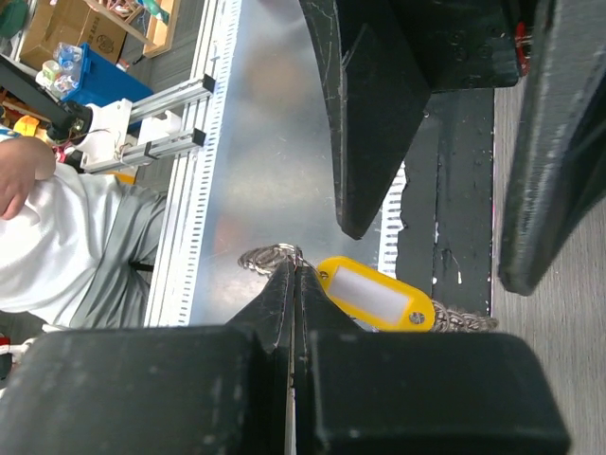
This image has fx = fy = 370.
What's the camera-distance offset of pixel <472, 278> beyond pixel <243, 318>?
About 12.1 in

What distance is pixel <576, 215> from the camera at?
About 3.7 in

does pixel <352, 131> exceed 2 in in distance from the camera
Yes

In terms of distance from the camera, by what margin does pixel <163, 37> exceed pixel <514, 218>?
About 92.2 in

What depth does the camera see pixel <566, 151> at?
About 3.2 in

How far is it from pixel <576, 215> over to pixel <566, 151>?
About 0.9 in

